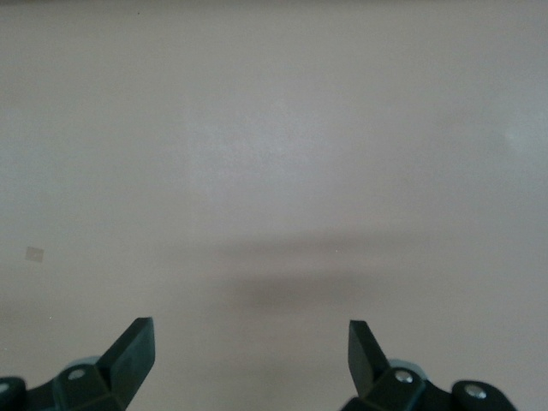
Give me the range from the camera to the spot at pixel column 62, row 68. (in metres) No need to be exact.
That's 0.56 m.
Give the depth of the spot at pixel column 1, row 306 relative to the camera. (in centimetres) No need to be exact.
It's about 58 cm away.
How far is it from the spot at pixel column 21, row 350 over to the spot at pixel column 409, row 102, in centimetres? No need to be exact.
That's roughly 81 cm.
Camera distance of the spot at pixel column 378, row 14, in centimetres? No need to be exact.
Around 55 cm.
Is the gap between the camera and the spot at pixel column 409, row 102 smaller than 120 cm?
yes
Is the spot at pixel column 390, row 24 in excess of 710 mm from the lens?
no
